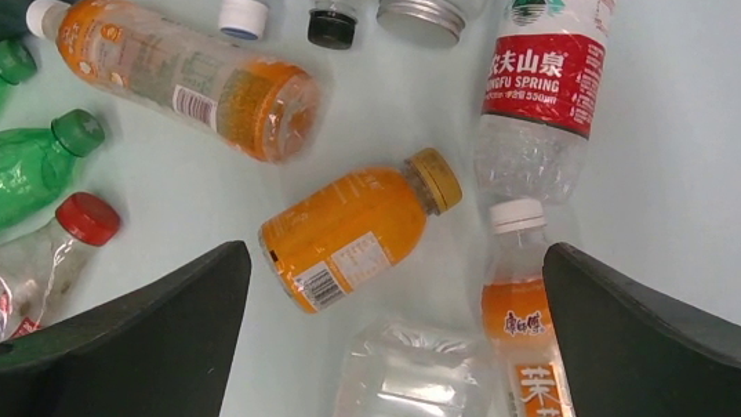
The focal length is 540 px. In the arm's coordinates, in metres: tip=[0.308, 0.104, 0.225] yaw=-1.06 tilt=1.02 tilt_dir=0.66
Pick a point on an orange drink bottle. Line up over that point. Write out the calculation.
Orange drink bottle: at (518, 321)
Going straight down, the gripper lands at: (474, 254)
Gap right in the image ≈ 0.029 m
Gap up in the image ≈ -0.034 m
Image right, in the arm's axes = (cos(yaw), sin(yaw)) = (cos(-1.06), sin(-1.06)) = (0.489, -0.872)
Image up, in the arm's axes = (-sin(yaw), cos(yaw)) = (0.872, 0.489)
Move = gap right × image right + gap up × image up = 0.029 × (0.489, -0.872) + (-0.034) × (0.872, 0.489) = (-0.015, -0.042) m
New position = tip + move = (0.308, 0.104) + (-0.015, -0.042) = (0.293, 0.062) m
Distance to move = √((-0.015)² + (-0.042)²) = 0.045 m
Lined up before the move (within 0.02 m)? 0.045 ≥ 0.02, so no
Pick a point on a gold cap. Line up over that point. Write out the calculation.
Gold cap: at (428, 162)
Going straight down, the gripper lands at: (474, 254)
Gap right in the image ≈ -0.021 m
Gap up in the image ≈ 0.054 m
Image right, in the arm's axes = (cos(yaw), sin(yaw)) = (cos(-1.06), sin(-1.06)) = (0.489, -0.872)
Image up, in the arm's axes = (-sin(yaw), cos(yaw)) = (0.872, 0.489)
Move = gap right × image right + gap up × image up = -0.021 × (0.489, -0.872) + 0.054 × (0.872, 0.489) = (0.037, 0.045) m
New position = tip + move = (0.308, 0.104) + (0.037, 0.045) = (0.345, 0.149) m
Distance to move = √(0.037² + 0.045²) = 0.058 m
Lined up before the move (within 0.02 m)? 0.058 ≥ 0.02, so no
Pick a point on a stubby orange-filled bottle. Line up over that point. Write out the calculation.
Stubby orange-filled bottle: at (360, 224)
Going straight down, the gripper lands at: (474, 254)
Gap right in the image ≈ -0.055 m
Gap up in the image ≈ 0.017 m
Image right, in the arm's axes = (cos(yaw), sin(yaw)) = (cos(-1.06), sin(-1.06)) = (0.489, -0.872)
Image up, in the arm's axes = (-sin(yaw), cos(yaw)) = (0.872, 0.489)
Move = gap right × image right + gap up × image up = -0.055 × (0.489, -0.872) + 0.017 × (0.872, 0.489) = (-0.012, 0.056) m
New position = tip + move = (0.308, 0.104) + (-0.012, 0.056) = (0.296, 0.160) m
Distance to move = √((-0.012)² + 0.056²) = 0.057 m
Lined up before the move (within 0.02 m)? 0.057 ≥ 0.02, so no
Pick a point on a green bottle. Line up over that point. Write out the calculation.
Green bottle: at (14, 171)
Going straight down, the gripper lands at: (474, 254)
Gap right in the image ≈ -0.310 m
Gap up in the image ≈ 0.059 m
Image right, in the arm's axes = (cos(yaw), sin(yaw)) = (cos(-1.06), sin(-1.06)) = (0.489, -0.872)
Image up, in the arm's axes = (-sin(yaw), cos(yaw)) = (0.872, 0.489)
Move = gap right × image right + gap up × image up = -0.310 × (0.489, -0.872) + 0.059 × (0.872, 0.489) = (-0.100, 0.299) m
New position = tip + move = (0.308, 0.104) + (-0.100, 0.299) = (0.208, 0.403) m
Distance to move = √((-0.100)² + 0.299²) = 0.315 m
Lined up before the move (within 0.02 m)? 0.315 ≥ 0.02, so no
